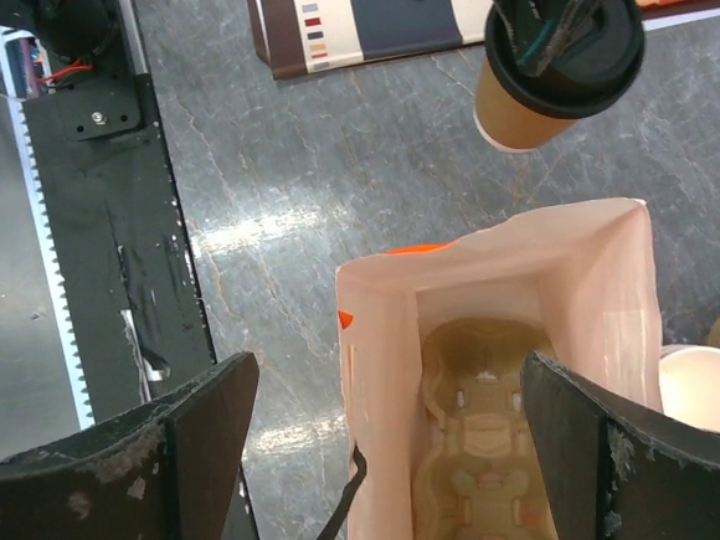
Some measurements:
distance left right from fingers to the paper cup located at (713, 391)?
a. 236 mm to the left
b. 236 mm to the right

b.

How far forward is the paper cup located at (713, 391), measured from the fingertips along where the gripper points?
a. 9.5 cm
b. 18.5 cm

a.

